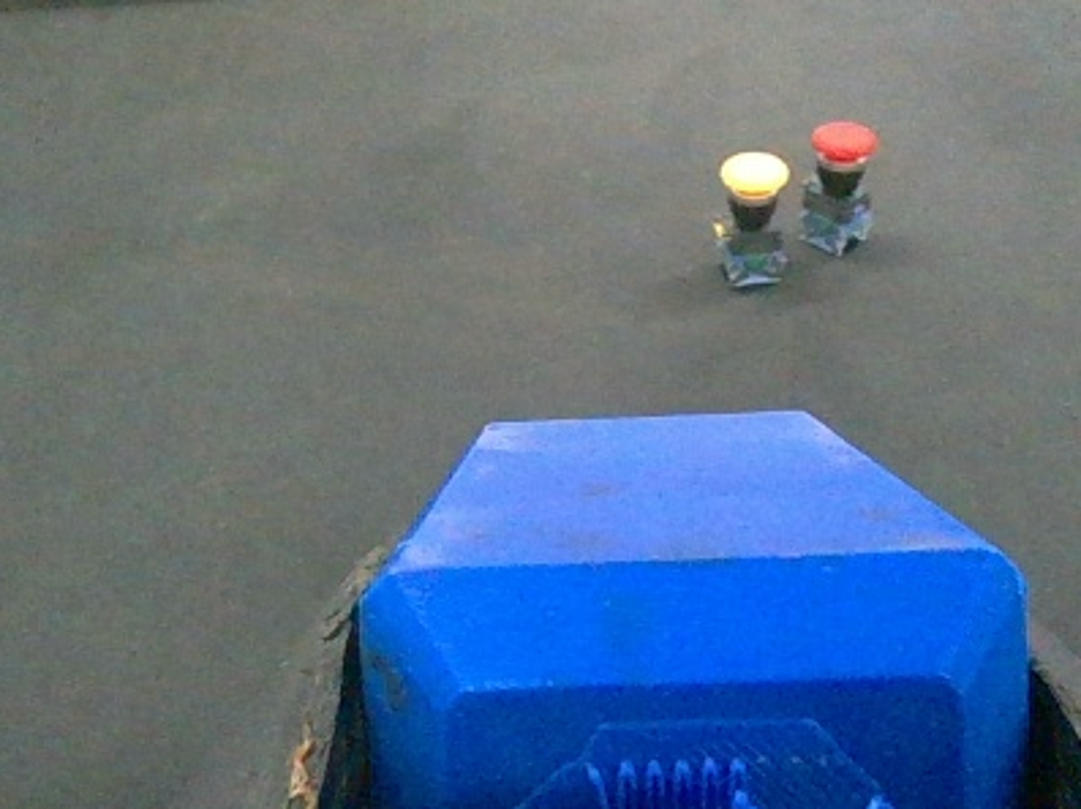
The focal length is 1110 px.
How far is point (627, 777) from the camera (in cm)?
6.7
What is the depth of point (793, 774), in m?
0.067
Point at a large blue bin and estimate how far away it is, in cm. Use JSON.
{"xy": [649, 625], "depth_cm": 7.1}
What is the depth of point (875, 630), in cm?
7.0
